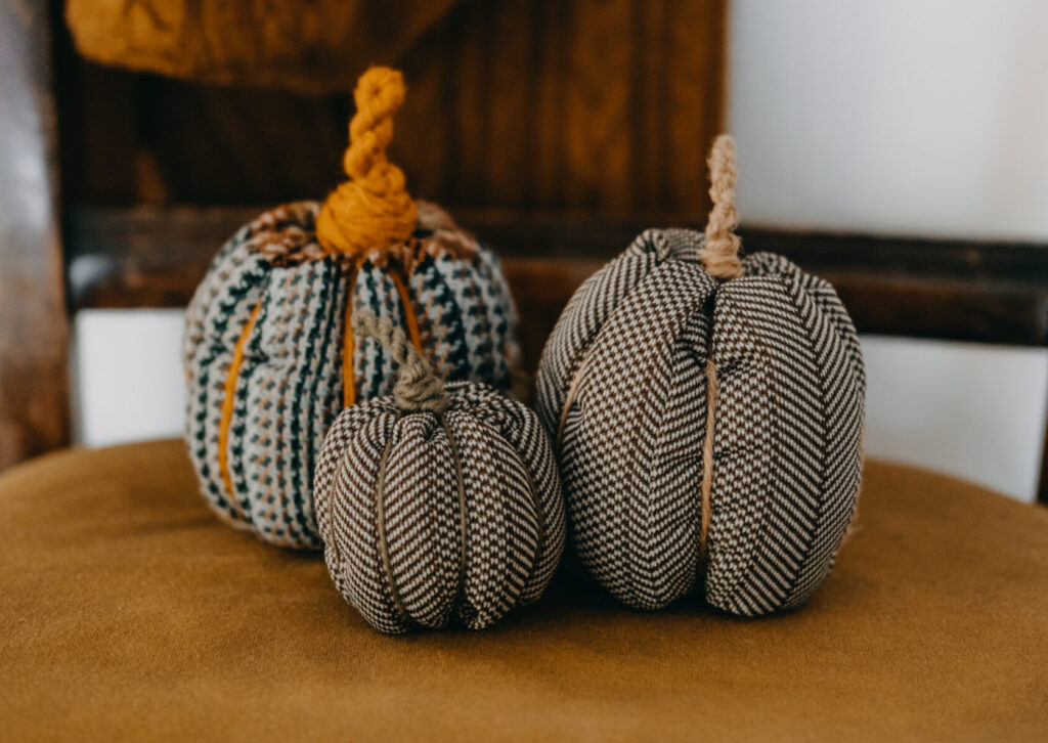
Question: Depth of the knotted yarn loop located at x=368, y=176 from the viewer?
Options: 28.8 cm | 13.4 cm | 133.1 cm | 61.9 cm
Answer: 61.9 cm

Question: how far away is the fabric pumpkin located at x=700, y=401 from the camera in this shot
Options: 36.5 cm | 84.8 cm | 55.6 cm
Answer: 55.6 cm

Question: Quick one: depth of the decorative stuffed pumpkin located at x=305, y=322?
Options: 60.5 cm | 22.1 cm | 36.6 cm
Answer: 60.5 cm

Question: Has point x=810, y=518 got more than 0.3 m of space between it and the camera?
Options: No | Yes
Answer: Yes

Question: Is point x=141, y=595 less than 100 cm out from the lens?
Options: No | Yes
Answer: Yes

